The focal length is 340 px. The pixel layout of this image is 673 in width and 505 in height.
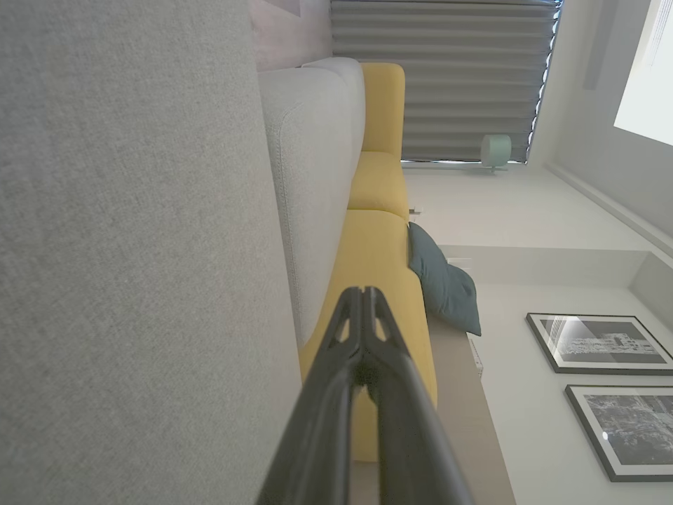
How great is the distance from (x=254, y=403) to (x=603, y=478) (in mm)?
1414

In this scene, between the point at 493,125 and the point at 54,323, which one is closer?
the point at 54,323

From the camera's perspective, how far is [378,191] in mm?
1927

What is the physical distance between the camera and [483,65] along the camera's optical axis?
327.7cm

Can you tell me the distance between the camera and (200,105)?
242 millimetres

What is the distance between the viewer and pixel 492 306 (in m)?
1.958

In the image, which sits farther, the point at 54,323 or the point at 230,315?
the point at 230,315

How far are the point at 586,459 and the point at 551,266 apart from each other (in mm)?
1218

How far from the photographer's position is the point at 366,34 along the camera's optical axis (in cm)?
329.1

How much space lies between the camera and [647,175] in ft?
7.408

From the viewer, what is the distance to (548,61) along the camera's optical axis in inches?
124.36

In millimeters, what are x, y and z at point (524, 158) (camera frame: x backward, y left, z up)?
(-3621, -2037, 1029)

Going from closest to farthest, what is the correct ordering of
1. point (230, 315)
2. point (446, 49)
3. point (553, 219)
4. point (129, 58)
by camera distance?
point (129, 58) < point (230, 315) < point (553, 219) < point (446, 49)

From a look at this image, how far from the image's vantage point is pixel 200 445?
237 mm

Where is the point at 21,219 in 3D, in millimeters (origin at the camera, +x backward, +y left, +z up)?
(-126, 112, 12)

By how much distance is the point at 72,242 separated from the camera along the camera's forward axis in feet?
0.478

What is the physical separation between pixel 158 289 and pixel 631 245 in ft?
8.686

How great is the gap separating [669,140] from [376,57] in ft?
8.217

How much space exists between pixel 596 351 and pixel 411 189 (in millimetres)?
1896

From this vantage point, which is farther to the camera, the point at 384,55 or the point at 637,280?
the point at 384,55

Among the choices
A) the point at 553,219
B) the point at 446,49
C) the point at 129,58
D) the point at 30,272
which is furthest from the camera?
the point at 446,49

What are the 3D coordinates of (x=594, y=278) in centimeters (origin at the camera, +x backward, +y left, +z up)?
(-204.6, -164.5, -16.5)

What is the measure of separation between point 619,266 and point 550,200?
2.912 ft
